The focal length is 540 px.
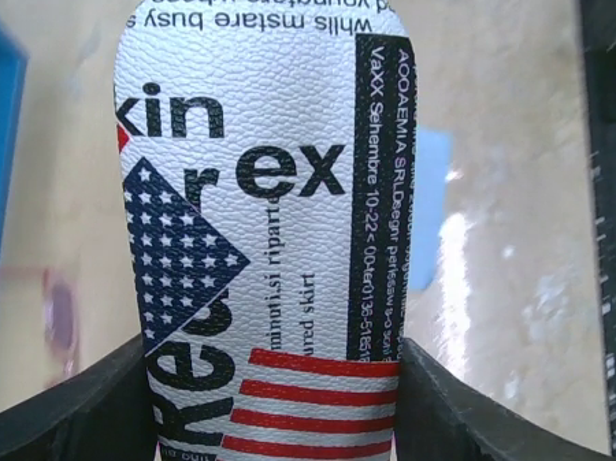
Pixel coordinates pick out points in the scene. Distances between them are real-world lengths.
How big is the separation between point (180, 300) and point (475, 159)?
390 millimetres

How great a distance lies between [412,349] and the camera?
12.8 centimetres

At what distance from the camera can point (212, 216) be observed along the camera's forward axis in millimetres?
103

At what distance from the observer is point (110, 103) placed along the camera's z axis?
1.558ft

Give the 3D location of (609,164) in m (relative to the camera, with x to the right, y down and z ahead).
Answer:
(0.252, -0.055, 0.445)

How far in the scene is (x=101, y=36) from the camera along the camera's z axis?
1.620 feet

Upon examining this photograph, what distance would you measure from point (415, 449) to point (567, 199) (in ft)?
1.277

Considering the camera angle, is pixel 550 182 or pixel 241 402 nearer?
pixel 241 402

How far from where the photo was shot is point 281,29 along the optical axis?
0.321ft

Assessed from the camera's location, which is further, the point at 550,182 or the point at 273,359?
the point at 550,182

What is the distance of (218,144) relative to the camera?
0.100 metres

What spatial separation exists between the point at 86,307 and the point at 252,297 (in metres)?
0.359

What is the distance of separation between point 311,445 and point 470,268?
32.8 cm

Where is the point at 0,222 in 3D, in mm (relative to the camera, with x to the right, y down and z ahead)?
(-255, -7, 440)

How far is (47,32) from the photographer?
49.6cm

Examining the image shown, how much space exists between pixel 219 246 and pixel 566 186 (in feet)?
1.355

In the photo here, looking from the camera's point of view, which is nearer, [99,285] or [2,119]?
[99,285]

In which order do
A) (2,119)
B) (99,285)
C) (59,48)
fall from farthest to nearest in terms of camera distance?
1. (59,48)
2. (2,119)
3. (99,285)

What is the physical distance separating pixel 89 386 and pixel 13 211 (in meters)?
0.407

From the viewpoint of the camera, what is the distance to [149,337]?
0.371 feet

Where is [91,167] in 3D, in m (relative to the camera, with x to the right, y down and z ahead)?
(-0.185, -0.053, 0.458)

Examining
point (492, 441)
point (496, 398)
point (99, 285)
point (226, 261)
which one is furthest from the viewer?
point (99, 285)

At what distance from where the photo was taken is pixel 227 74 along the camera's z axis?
9.8 centimetres
